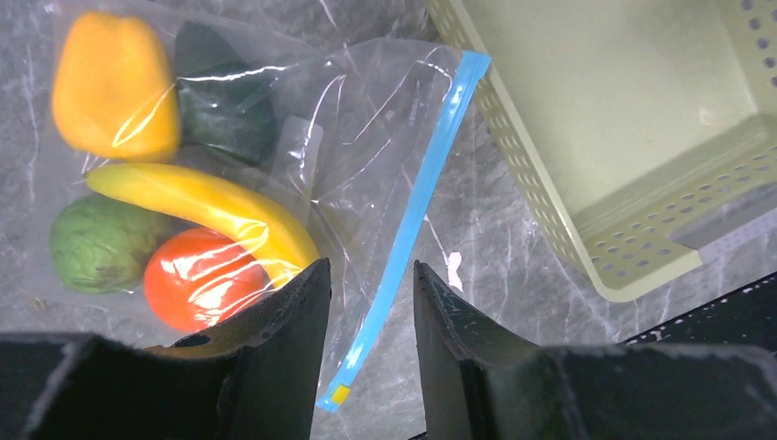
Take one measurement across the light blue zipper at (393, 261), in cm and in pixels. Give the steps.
Physical size ≈ 26.3 cm
Edge pixels: (330, 412), (480, 54)
Size in the image = sqrt((480 - 330)^2 + (412 - 54)^2) = 388 px
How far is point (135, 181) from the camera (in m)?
0.237
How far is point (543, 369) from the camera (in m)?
0.036
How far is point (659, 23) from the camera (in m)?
0.297
